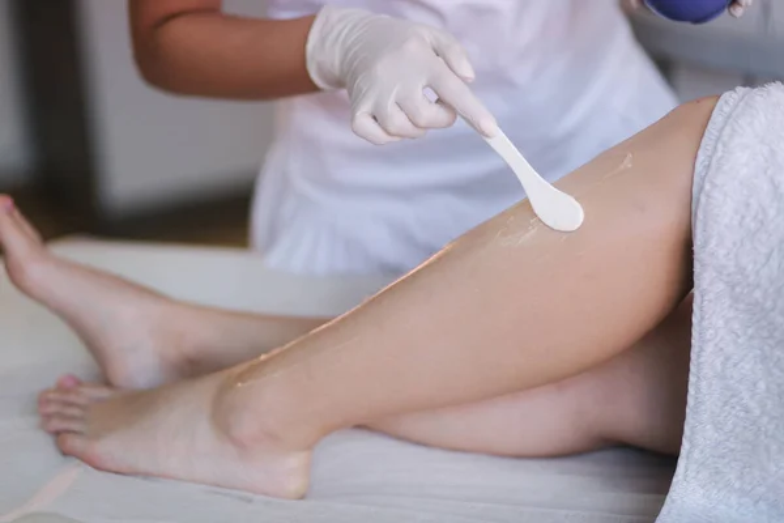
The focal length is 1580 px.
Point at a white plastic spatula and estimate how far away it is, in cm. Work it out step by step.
Pixel: (540, 188)
Endpoints: (493, 137), (576, 229)
Apparent size = √((576 − 493)² + (229 − 137)²) = 124 px
Real size ≈ 10.0 cm
Distance = focal length × real size / apparent size = 1580 × 10.0 / 124 = 127.4 cm
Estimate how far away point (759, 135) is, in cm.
125.3
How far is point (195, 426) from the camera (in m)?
1.430
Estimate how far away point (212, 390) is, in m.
1.440
